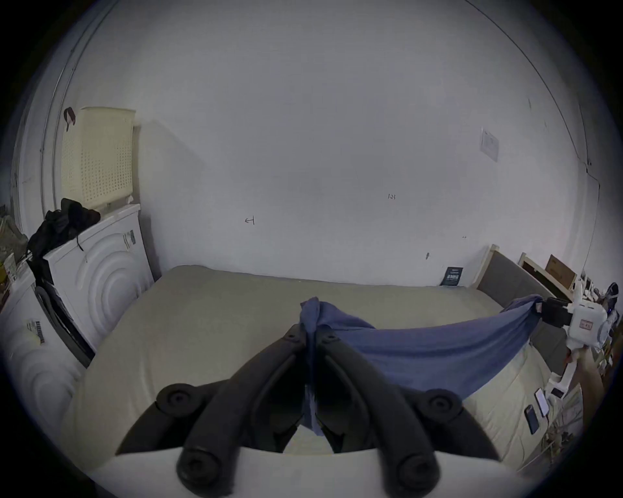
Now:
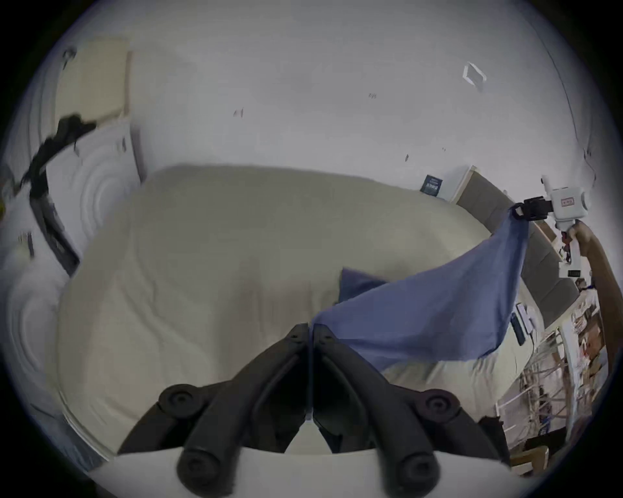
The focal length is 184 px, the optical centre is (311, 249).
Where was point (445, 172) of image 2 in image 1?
[465, 259]
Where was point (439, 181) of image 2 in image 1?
[460, 269]
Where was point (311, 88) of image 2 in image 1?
[327, 195]
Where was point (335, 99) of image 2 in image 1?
[352, 205]
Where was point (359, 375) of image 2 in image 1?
on the gripper
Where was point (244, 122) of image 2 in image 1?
[257, 230]
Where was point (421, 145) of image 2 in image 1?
[442, 239]
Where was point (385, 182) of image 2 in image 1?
[406, 283]
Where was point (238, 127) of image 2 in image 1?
[251, 235]
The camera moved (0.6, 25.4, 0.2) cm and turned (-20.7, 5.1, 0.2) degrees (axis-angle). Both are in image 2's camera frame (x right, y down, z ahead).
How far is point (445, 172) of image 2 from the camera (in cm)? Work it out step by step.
In image 1: (465, 259)
Lens distortion: too large to triangulate
Depth ≈ 102.0 cm
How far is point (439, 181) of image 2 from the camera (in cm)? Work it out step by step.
In image 1: (460, 269)
Lens distortion: too large to triangulate
Depth ≈ 107.0 cm
